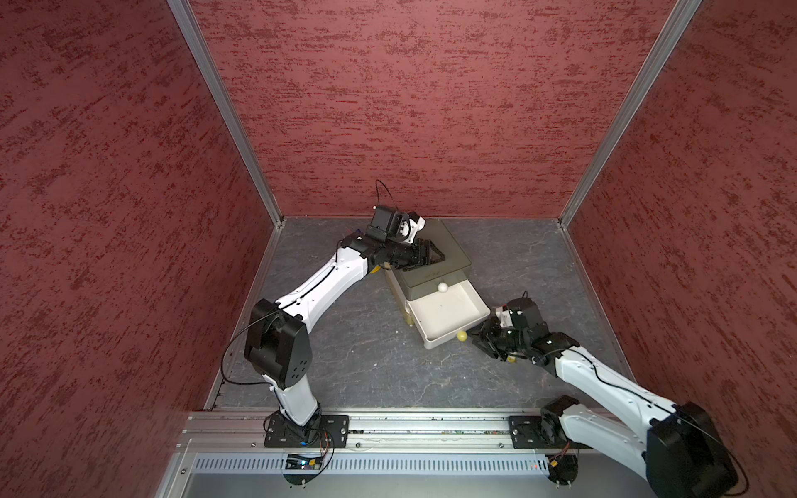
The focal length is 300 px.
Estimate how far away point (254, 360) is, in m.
0.486
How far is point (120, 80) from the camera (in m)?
0.585
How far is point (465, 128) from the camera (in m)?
0.961
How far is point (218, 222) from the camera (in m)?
0.882
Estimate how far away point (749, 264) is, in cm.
59.8
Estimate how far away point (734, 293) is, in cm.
62.2
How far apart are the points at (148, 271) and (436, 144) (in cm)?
84.5
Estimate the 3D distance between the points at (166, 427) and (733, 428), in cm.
124.7
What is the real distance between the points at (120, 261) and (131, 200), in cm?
12.5
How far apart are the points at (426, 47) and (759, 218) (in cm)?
80.8
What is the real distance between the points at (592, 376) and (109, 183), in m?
0.951
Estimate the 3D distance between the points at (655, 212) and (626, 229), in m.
0.116
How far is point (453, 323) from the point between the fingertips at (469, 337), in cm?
5.8
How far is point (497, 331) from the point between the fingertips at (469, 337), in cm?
10.9
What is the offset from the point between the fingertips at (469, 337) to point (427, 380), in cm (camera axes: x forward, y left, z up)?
-0.3, 11.6, -12.0
